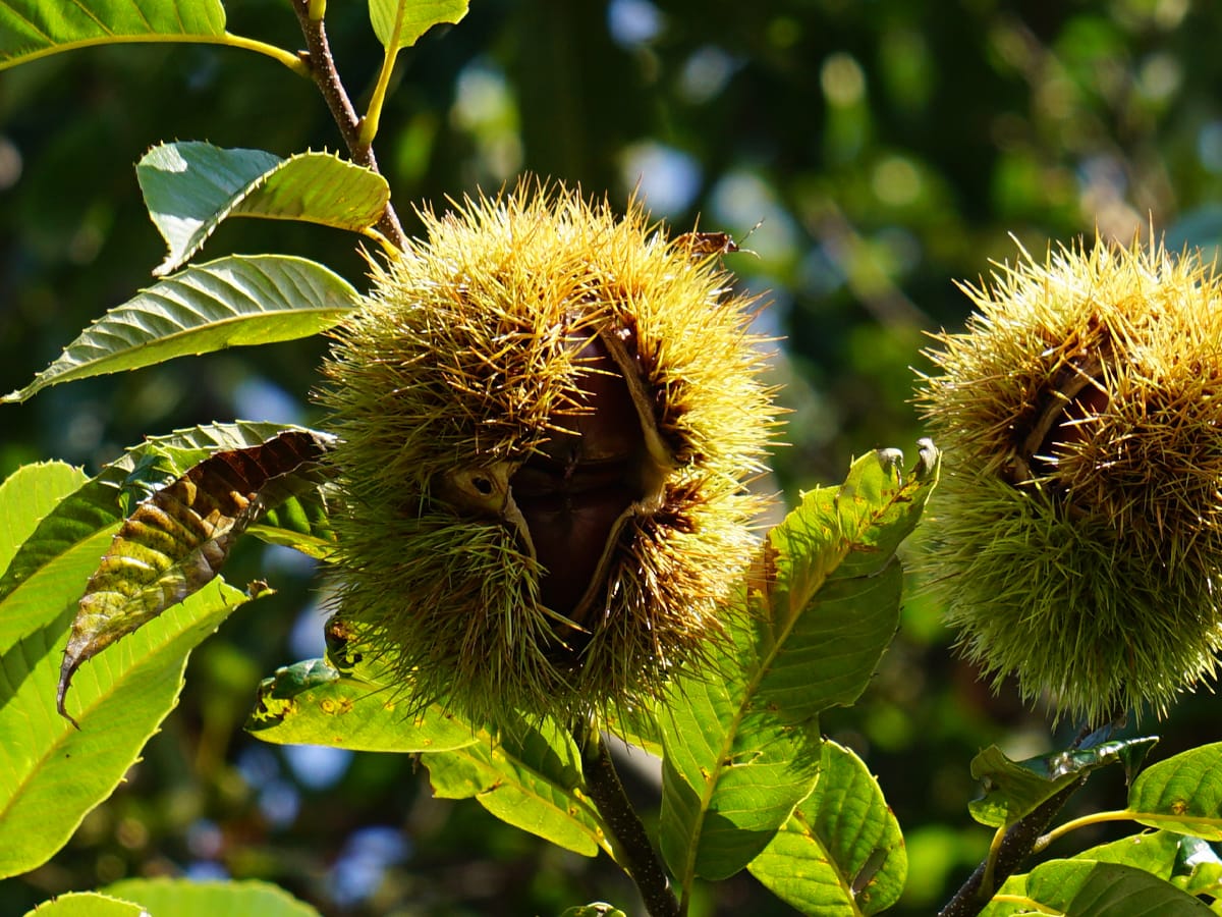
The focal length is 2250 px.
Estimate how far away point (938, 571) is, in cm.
41.5
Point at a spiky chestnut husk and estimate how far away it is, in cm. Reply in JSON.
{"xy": [545, 459], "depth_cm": 37.2}
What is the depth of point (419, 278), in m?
0.38
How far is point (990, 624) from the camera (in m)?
0.40
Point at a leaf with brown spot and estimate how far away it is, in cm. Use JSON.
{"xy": [184, 539], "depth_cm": 35.2}
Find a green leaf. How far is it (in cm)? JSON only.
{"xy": [786, 666], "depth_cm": 38.4}
